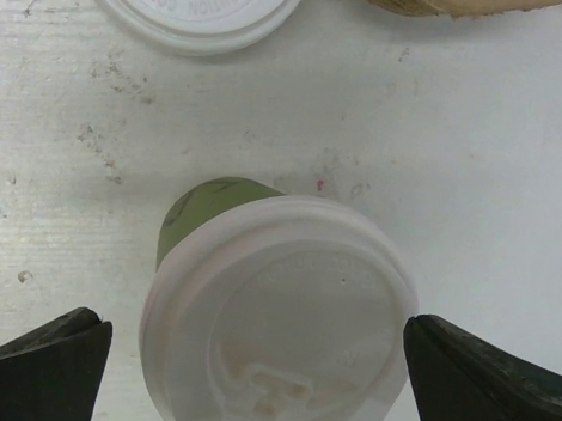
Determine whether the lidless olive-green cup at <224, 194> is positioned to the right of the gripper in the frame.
no

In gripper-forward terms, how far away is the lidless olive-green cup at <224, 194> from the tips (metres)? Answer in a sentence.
Measured along the approach axis, the fingertips are short of the lidless olive-green cup at <224, 194> by 0.082 m.

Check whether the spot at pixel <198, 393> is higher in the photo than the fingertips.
No.

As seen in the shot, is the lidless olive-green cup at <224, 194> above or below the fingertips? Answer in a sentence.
The lidless olive-green cup at <224, 194> appears above the fingertips in the shot.

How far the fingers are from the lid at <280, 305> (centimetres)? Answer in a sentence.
From the end effector fingertips to the lid at <280, 305> it is 1.0 cm.

